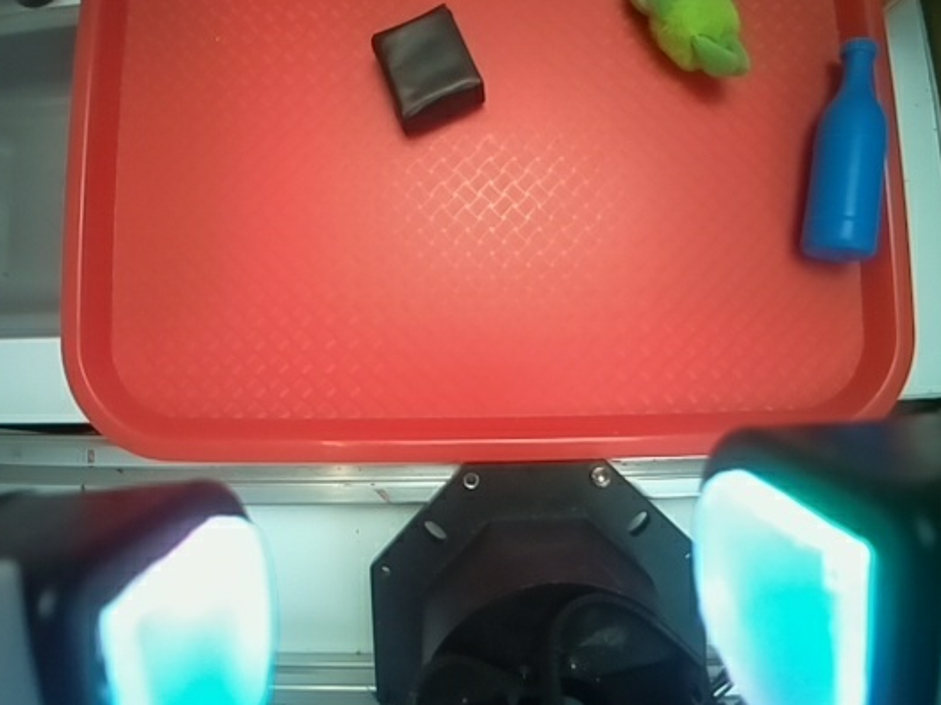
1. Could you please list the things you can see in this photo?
A tray holds a dark block, a green plush toy and a bottle, with parts of the gripper in front.
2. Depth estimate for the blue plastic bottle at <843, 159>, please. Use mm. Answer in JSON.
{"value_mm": 294}
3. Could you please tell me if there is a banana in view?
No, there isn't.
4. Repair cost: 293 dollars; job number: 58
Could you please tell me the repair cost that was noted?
293 dollars
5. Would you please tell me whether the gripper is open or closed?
It is open.
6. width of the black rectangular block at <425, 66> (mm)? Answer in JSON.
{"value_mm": 45}
